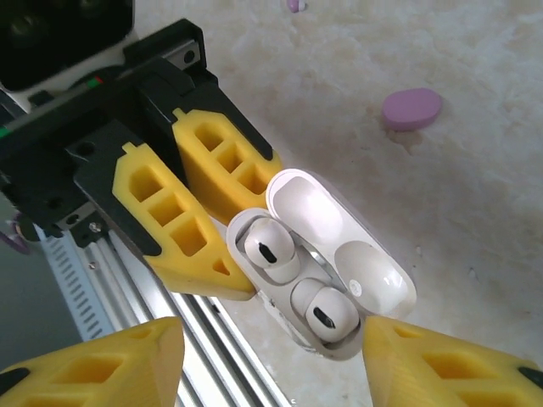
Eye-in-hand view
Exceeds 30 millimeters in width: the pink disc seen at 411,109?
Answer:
yes
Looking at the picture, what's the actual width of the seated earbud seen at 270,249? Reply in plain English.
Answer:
roughly 14 millimeters
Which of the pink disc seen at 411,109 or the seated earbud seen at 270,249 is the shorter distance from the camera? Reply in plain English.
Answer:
Looks like the seated earbud.
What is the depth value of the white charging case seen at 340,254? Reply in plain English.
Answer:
106 millimeters from the camera.
